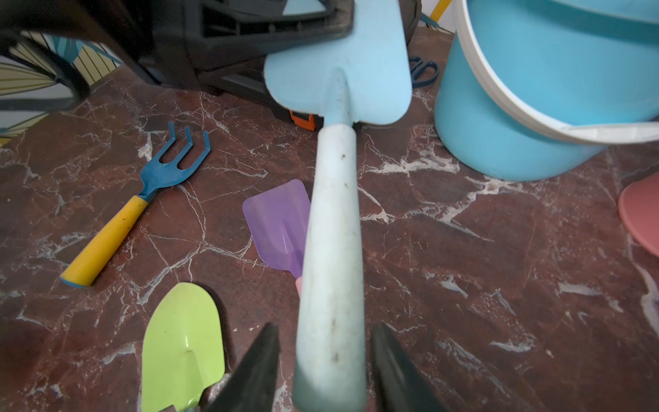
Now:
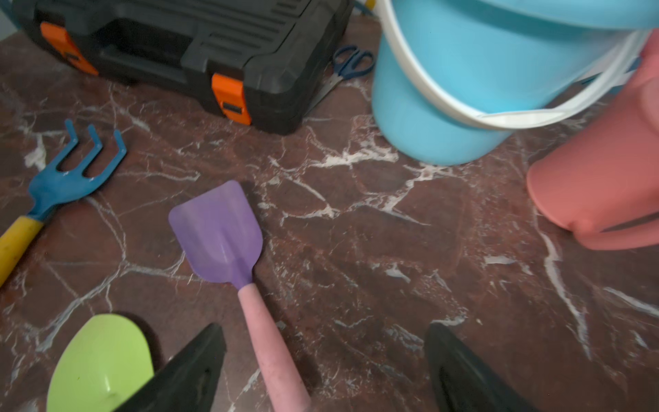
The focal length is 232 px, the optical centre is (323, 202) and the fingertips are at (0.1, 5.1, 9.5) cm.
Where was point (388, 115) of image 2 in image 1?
[453, 125]
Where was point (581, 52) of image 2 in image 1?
out of view
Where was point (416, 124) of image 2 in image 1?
[485, 135]
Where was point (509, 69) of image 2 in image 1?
[604, 79]
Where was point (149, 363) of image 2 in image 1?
[219, 331]
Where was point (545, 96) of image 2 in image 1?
[649, 109]
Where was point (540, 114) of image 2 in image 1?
[643, 128]
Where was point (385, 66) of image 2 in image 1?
[454, 76]
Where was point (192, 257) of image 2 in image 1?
[259, 244]
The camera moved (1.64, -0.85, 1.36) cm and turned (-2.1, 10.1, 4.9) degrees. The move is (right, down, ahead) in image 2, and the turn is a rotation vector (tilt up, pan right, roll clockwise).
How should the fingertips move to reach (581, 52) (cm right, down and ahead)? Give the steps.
Match in image 1: out of view, so can't triangulate
Estimated depth ≈ 14.9 cm
Right of the camera ≈ 16.7 cm
Down from the camera ≈ -9.1 cm
From the fingertips = (right, down, depth) - fingertips = (16.7, -9.1, 14.9) - (0.1, 5.1, 9.5) = (16.6, -14.2, 5.4) cm
Between the fingers? no
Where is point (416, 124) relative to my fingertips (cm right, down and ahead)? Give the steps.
Match in image 1: (485, 135)
Lens distortion: small
Without the rotation = (485, 135) rotated by (2.1, -10.1, -4.9) degrees = (426, 122)
Shift in x = 426 - 416 = 10 px
Pixels from centre = 426 - 323 = 103 px
Depth = (focal length * move right - pixels from centre * move ahead) / shift = (232 * 1.64 - 103 * 1.36) / 10 = (380.48 - 140.08) / 10 = 240.4 / 10 = 24.0 cm
Right of the camera ≈ 9.6 cm
Down from the camera ≈ -7.6 cm
From the fingertips = (right, down, depth) - fingertips = (9.6, -7.6, 24.0) - (0.1, 5.1, 9.5) = (9.5, -12.7, 14.5) cm
Between the fingers? no
